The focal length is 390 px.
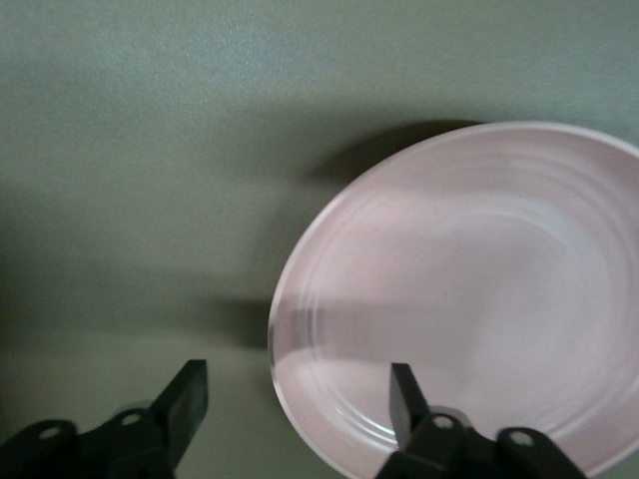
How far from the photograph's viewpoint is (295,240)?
18.4cm

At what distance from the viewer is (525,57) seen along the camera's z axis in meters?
0.156

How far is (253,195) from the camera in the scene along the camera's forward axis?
6.93 inches

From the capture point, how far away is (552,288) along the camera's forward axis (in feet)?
0.621

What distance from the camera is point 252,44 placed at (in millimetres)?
155

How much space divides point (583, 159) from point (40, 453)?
214mm

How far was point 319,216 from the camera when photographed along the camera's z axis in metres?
0.155

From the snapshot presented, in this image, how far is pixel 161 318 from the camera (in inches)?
7.75

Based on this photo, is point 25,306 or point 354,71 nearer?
point 354,71

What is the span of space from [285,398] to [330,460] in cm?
4.6

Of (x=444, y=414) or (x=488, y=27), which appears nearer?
(x=444, y=414)

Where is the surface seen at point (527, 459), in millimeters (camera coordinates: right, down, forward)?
(50, 52, 93)

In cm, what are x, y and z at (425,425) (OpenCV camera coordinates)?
(2.9, 5.1, 10.9)

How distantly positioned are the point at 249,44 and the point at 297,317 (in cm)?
12.0

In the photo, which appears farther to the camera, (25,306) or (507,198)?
(25,306)

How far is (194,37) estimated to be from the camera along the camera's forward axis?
0.505 ft

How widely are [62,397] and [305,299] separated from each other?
0.500ft

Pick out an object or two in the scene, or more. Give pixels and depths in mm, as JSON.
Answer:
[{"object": "pink plate", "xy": [469, 290], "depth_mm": 189}]
